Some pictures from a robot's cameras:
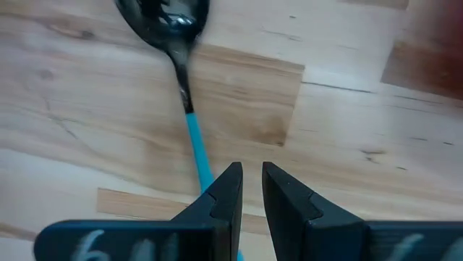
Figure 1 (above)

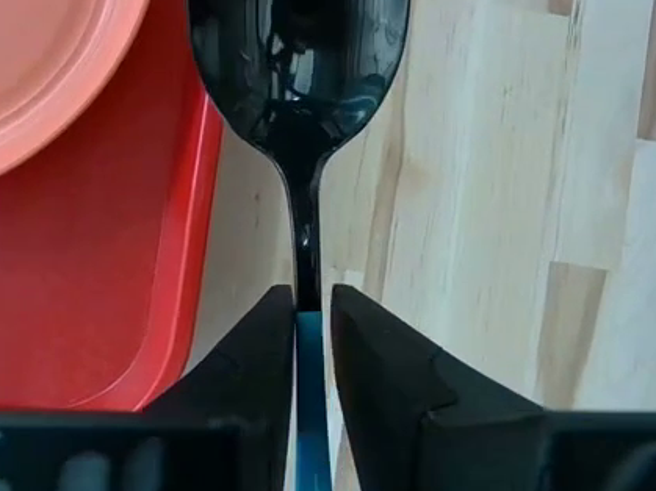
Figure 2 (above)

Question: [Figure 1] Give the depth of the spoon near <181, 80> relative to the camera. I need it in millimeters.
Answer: 116 mm

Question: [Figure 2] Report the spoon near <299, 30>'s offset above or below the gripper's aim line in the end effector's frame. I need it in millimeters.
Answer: up: 57 mm

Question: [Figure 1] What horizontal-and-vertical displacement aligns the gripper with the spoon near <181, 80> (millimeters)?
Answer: left: 36 mm, up: 40 mm

